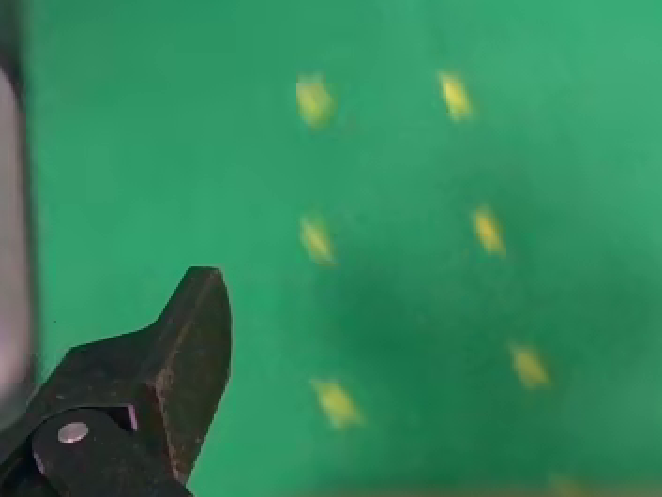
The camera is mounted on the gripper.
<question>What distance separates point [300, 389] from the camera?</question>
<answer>Roughly 39.5 centimeters from the viewpoint.</answer>
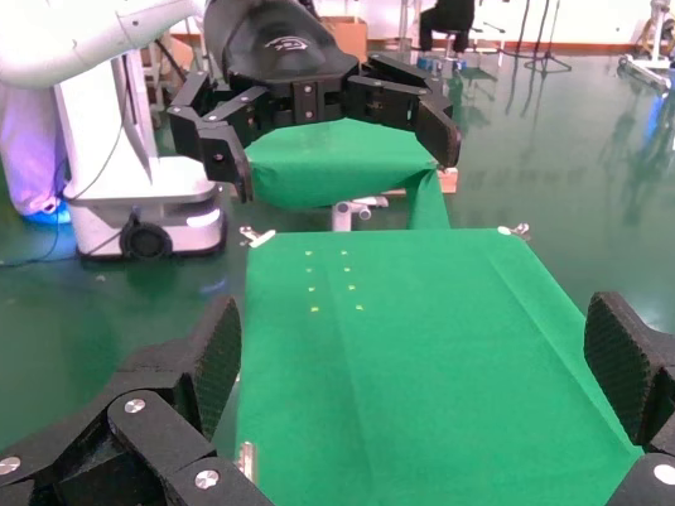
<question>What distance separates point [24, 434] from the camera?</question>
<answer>Roughly 131.9 centimeters from the viewpoint.</answer>
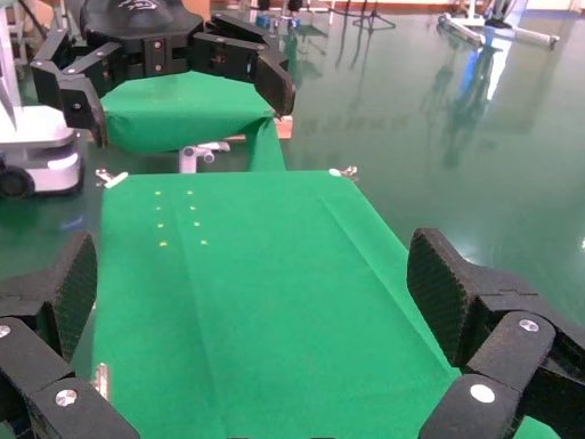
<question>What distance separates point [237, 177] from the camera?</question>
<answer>Roughly 110.2 centimeters from the viewpoint.</answer>
